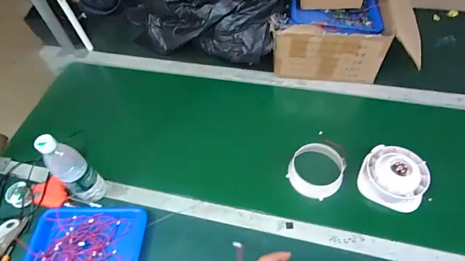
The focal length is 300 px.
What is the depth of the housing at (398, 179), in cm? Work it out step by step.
Opposite edges: (362, 162), (427, 189)
True span ≈ 16.4 cm
Span in the image = sqrt((427 - 362)^2 + (189 - 162)^2) = 70 px
Depth = focal length * true span / span in the image = 300 * 16.4 / 70 = 70.3 cm
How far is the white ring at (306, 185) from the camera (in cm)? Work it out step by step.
Opposite edges: (288, 163), (343, 179)
True span ≈ 13.4 cm
Span in the image = sqrt((343 - 288)^2 + (179 - 163)^2) = 57 px
Depth = focal length * true span / span in the image = 300 * 13.4 / 57 = 70.5 cm
